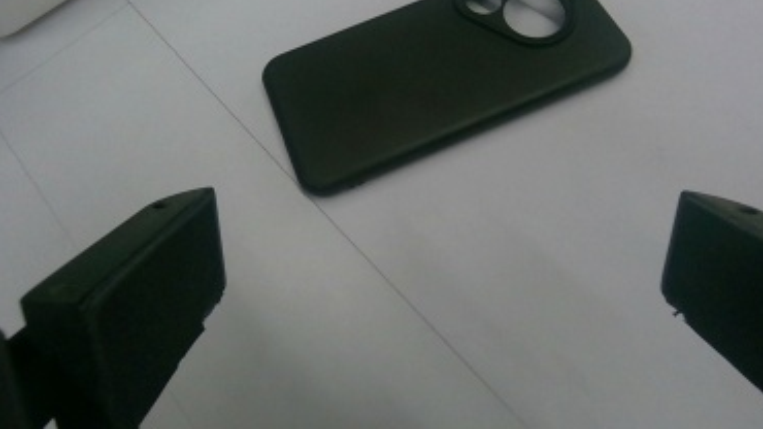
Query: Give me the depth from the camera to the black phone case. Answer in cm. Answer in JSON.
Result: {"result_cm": 20.7}
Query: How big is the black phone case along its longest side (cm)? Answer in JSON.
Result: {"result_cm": 16.3}
